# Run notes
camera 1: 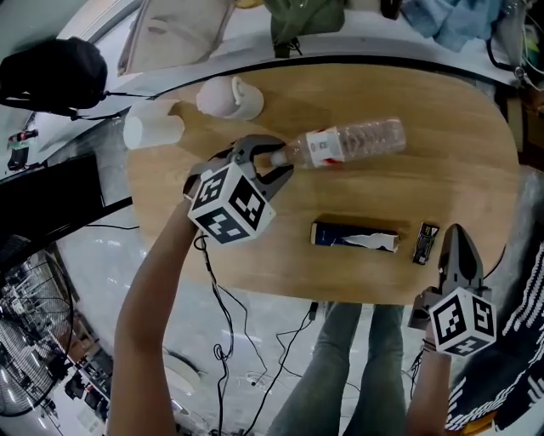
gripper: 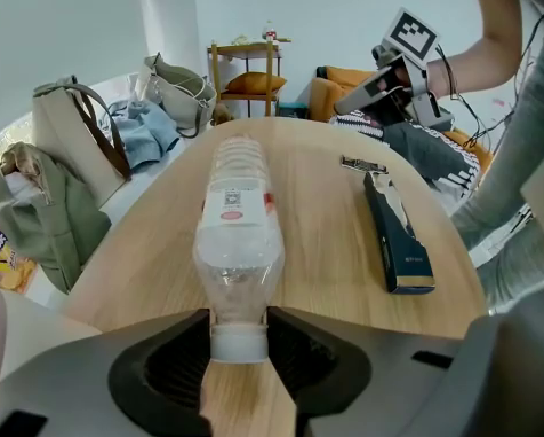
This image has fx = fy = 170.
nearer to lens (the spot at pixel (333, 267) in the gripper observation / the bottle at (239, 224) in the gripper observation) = the bottle at (239, 224) in the gripper observation
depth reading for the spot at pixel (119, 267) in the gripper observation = 12cm
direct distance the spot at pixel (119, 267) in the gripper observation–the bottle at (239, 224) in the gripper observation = 14cm
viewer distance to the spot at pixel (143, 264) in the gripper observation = 13cm
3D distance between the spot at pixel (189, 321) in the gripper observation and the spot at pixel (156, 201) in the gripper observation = 18cm
